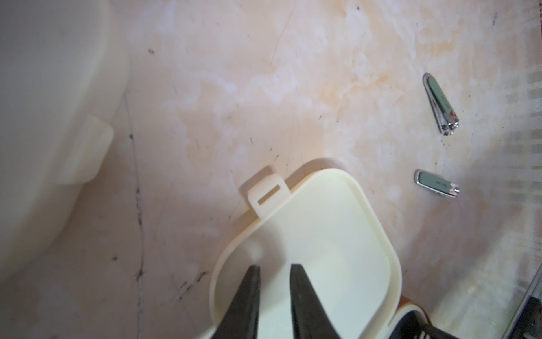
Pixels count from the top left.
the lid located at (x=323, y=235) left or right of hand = Right
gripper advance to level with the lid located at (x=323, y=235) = 22 mm
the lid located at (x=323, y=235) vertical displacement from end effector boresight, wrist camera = Up 3 mm
